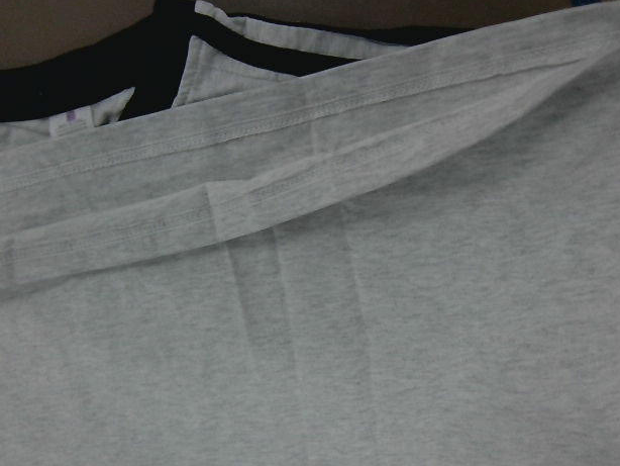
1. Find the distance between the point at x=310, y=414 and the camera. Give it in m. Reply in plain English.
The distance from the camera to the point at x=310, y=414 is 0.269 m.
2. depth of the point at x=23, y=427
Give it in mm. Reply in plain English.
Measured from the camera, the point at x=23, y=427 is 293 mm away.
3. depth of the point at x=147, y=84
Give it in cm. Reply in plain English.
From where the picture was taken, the point at x=147, y=84 is about 25.1 cm away.
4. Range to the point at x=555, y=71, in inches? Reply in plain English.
In camera coordinates, the point at x=555, y=71 has a depth of 8.9 in.
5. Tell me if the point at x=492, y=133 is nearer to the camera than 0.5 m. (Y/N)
Y
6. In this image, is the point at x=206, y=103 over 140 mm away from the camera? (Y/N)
Y
